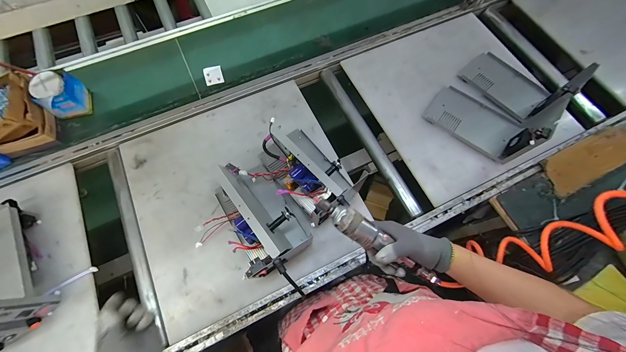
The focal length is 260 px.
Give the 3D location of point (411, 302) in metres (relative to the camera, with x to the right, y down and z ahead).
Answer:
(0.117, 0.150, 0.314)

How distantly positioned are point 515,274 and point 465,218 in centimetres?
65.3

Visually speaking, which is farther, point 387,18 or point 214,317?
point 387,18

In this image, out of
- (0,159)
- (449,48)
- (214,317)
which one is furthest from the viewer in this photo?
(449,48)

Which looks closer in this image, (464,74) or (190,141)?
(190,141)

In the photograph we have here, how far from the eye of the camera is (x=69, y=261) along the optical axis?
692 millimetres

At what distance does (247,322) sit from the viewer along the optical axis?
643mm

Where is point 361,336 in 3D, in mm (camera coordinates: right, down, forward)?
(56, 184, 303)

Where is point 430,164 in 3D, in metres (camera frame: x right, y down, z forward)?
(0.359, -0.036, 0.806)

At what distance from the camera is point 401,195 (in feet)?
2.644

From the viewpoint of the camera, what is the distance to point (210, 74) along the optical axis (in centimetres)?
89.3

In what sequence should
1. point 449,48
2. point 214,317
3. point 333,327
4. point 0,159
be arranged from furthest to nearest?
point 449,48 → point 0,159 → point 214,317 → point 333,327

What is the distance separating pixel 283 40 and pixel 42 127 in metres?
0.761

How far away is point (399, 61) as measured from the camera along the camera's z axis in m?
0.971

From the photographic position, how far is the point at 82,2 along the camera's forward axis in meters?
0.516

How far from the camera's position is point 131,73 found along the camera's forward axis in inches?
35.22

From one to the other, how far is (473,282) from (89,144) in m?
1.057

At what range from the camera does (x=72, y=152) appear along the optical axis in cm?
80.0

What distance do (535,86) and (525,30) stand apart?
348 mm

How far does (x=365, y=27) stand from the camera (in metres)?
0.940

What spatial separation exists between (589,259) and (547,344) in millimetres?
763

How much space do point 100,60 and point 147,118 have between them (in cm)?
31.3

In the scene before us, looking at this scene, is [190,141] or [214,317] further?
[190,141]
